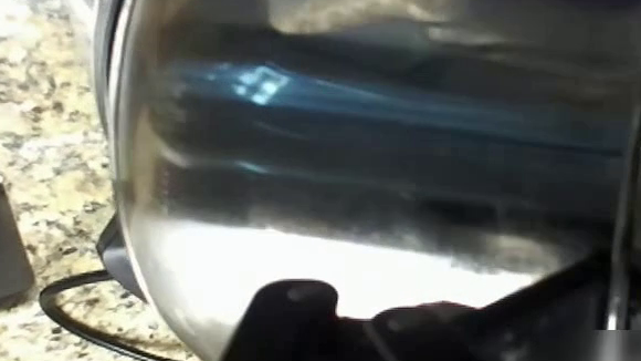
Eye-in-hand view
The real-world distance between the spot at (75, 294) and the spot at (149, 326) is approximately 6.3 centimeters.
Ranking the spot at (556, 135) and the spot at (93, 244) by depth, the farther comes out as the spot at (93, 244).
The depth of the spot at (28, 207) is 53.5 centimeters.
